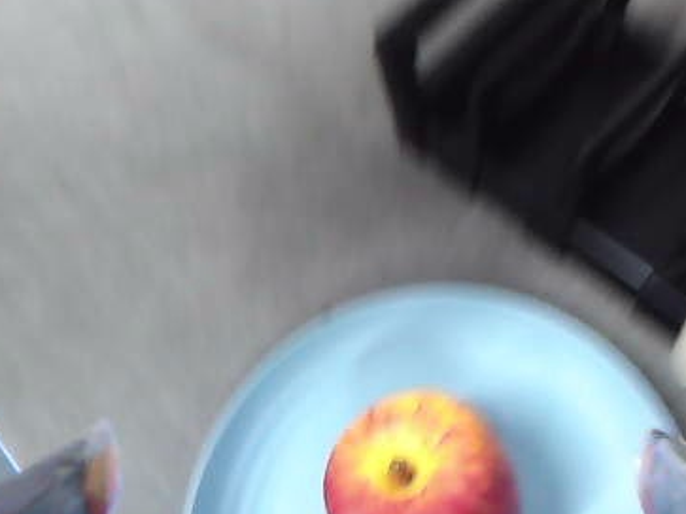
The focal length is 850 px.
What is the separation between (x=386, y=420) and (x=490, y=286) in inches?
4.46

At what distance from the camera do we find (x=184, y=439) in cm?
39.1

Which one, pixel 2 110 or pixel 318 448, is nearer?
pixel 318 448

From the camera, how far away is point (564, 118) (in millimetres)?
410

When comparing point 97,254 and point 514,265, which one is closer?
point 514,265

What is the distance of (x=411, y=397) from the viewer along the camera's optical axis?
30.6cm

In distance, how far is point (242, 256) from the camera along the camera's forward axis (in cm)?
43.1

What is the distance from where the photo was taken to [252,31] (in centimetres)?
50.3

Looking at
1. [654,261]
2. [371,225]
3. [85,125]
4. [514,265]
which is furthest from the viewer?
[85,125]

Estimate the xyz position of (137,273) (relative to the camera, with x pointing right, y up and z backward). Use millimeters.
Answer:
(-105, -8, -441)

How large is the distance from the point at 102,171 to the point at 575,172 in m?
0.267

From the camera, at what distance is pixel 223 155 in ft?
1.525

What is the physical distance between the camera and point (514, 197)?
0.391 meters

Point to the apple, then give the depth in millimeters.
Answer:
(420,492), 285 millimeters

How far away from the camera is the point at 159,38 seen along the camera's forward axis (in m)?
0.517

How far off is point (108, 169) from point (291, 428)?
194mm

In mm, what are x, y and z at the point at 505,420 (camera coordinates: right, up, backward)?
(69, -70, -357)

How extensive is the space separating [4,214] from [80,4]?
0.151 m
